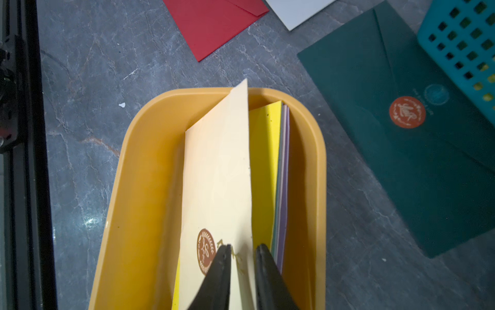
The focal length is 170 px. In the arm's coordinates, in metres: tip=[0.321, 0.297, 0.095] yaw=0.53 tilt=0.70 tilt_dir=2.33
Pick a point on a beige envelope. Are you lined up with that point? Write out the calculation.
Beige envelope: pixel (217, 167)
Spot straight below the gripper: (245, 250)
Error right in the picture ≈ -0.028 m
Error up in the picture ≈ 0.050 m
Picture right, in the arm's axes = (cos(yaw), sin(yaw)) = (cos(0.53), sin(0.53)) = (0.863, 0.506)
Picture up, in the arm's axes = (-sin(yaw), cos(yaw)) = (-0.506, 0.863)
Move = error right * picture right + error up * picture up = -0.028 * (0.863, 0.506) + 0.050 * (-0.506, 0.863) = (-0.049, 0.029) m
Target = tip + move = (0.321, 0.297) + (-0.049, 0.029) = (0.272, 0.326) m
Length of the move = sqrt((-0.049)^2 + 0.029^2) = 0.057 m
Lined up (within 0.02 m)? 0.057 >= 0.02, so no
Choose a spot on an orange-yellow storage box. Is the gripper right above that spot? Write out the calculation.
Orange-yellow storage box: pixel (128, 161)
Spot straight below the gripper: (245, 250)
Error right in the picture ≈ -0.109 m
Error up in the picture ≈ 0.056 m
Picture right, in the arm's axes = (cos(yaw), sin(yaw)) = (cos(0.53), sin(0.53)) = (0.863, 0.506)
Picture up, in the arm's axes = (-sin(yaw), cos(yaw)) = (-0.506, 0.863)
Move = error right * picture right + error up * picture up = -0.109 * (0.863, 0.506) + 0.056 * (-0.506, 0.863) = (-0.122, -0.007) m
Target = tip + move = (0.321, 0.297) + (-0.122, -0.007) = (0.199, 0.290) m
Length of the move = sqrt((-0.122)^2 + (-0.007)^2) = 0.122 m
Lined up (within 0.02 m)? 0.122 >= 0.02, so no
